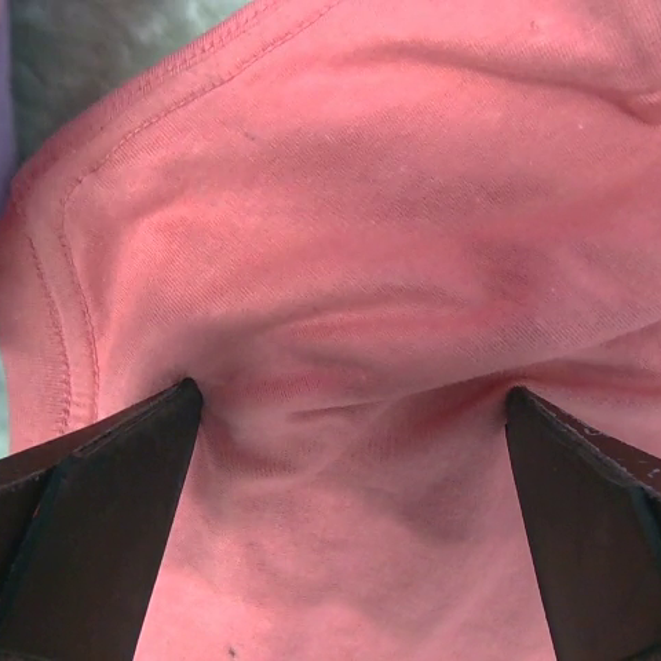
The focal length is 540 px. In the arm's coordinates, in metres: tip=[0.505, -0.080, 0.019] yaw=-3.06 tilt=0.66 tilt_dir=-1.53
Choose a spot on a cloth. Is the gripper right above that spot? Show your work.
Cloth: at (387, 248)
Where the gripper would land: (349, 398)
Error right in the picture ≈ 0.009 m
Error up in the picture ≈ 0.041 m
Picture right, in the arm's axes = (cos(yaw), sin(yaw)) = (cos(-3.06), sin(-3.06)) = (-0.997, -0.082)
Picture up, in the arm's axes = (-sin(yaw), cos(yaw)) = (0.082, -0.997)
Move = error right × picture right + error up × picture up = 0.009 × (-0.997, -0.082) + 0.041 × (0.082, -0.997) = (-0.006, -0.042) m
New position = tip + move = (0.505, -0.080) + (-0.006, -0.042) = (0.499, -0.122) m
Length of the move = √((-0.006)² + (-0.042)²) = 0.042 m
Lined up (within 0.02 m)? 0.042 ≥ 0.02, so no
